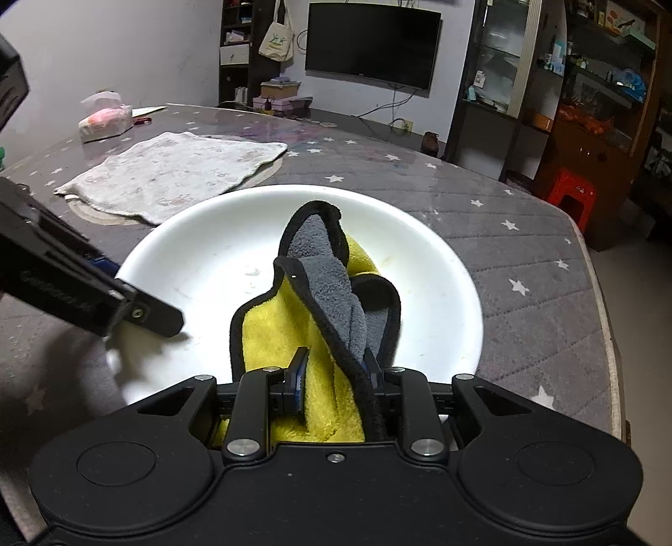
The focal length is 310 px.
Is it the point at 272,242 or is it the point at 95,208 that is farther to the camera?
the point at 95,208

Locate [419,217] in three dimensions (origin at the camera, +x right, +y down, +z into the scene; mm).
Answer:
(94, -68, 337)

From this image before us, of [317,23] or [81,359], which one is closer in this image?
[81,359]

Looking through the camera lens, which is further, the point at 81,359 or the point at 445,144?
the point at 445,144

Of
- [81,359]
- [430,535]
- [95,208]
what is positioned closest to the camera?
[430,535]

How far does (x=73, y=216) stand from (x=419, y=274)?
0.389 m

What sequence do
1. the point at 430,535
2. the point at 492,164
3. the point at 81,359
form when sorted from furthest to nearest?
the point at 492,164, the point at 81,359, the point at 430,535

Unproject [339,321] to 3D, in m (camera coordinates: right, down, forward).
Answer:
(0.001, 0.016, 0.118)

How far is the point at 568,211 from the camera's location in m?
1.541

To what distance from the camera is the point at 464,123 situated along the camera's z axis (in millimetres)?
1732

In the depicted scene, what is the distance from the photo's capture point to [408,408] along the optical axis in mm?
70

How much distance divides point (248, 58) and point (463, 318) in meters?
2.632

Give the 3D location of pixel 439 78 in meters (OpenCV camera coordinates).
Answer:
(0.724, -1.392, 1.776)

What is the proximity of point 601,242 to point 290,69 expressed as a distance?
285.7 centimetres

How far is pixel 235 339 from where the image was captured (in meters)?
0.160

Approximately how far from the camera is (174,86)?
1.850 m

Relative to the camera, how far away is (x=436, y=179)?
1.436 ft

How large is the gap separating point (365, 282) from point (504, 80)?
189.1cm

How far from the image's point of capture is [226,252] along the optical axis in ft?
0.775

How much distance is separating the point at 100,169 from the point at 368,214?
443 millimetres

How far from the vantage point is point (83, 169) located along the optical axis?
1.268 ft

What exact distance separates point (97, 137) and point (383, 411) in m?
0.778

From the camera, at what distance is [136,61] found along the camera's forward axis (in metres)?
1.450
